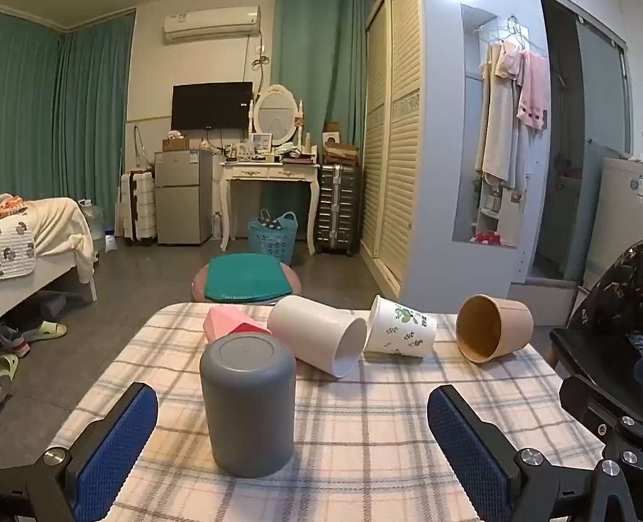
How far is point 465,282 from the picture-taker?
154.3 centimetres

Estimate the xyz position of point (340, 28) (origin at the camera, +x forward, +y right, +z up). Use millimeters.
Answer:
(2464, 226, 2114)

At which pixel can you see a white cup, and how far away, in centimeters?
(320, 336), 34.2 centimeters

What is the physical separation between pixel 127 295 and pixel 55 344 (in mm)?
600

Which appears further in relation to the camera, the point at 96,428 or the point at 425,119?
the point at 425,119

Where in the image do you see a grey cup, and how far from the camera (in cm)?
(247,403), 19.8 cm

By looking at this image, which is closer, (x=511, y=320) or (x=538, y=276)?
(x=511, y=320)

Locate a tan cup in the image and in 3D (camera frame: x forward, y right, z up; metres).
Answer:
[492,328], at (0.450, 0.263, -0.096)

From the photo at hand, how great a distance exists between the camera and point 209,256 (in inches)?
95.75

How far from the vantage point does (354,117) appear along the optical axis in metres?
2.731

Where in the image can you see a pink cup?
[228,326]

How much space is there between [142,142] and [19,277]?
2.249 metres

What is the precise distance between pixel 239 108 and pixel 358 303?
2.017 m

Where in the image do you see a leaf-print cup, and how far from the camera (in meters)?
(401, 328), 0.382 meters

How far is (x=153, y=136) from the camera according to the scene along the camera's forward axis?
107.36 inches

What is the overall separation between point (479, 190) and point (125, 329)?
1.788 m

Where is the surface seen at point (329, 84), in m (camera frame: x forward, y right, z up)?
(2.631, 0.096, 1.565)

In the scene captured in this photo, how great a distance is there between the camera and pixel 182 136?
269.2 centimetres

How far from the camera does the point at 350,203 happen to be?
2.557 metres

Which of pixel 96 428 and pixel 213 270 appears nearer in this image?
pixel 96 428

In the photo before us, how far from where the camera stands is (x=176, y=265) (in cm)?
220.6

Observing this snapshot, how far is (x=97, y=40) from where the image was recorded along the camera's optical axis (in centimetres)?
235.4

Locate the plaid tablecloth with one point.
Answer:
[358,463]
